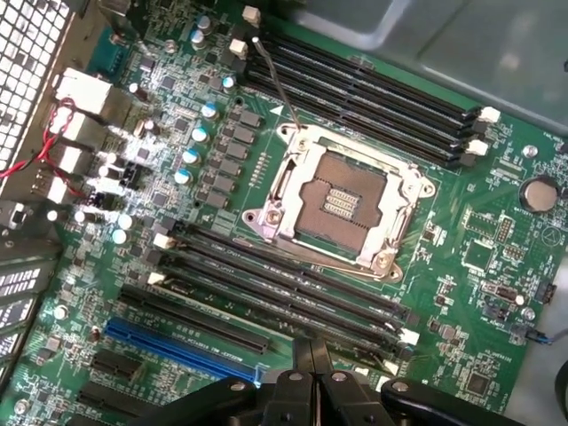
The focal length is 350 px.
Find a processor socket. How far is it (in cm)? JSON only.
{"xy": [342, 193], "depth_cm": 21.2}
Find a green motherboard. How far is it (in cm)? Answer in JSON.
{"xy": [477, 256], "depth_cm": 21.5}
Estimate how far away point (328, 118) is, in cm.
20.9
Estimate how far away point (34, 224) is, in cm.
19.5
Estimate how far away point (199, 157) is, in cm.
20.7
